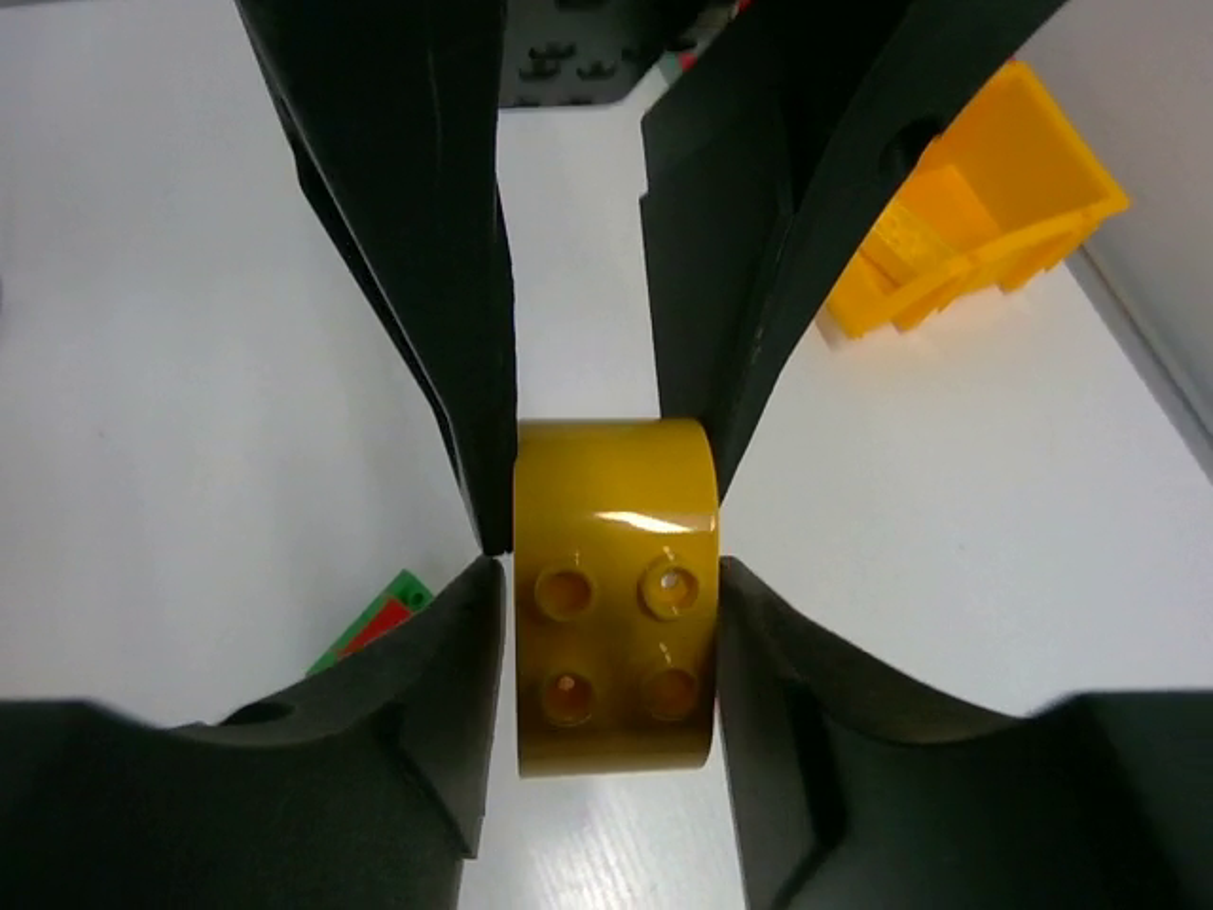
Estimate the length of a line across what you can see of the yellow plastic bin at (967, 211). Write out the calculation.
Physical size ≈ 19.1 cm
Edge pixels: (826, 335), (1074, 129)
Apparent size = √((1074 − 826)² + (335 − 129)²) = 322 px
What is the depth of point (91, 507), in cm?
36.5
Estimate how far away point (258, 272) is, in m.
0.43
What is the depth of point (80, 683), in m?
0.34
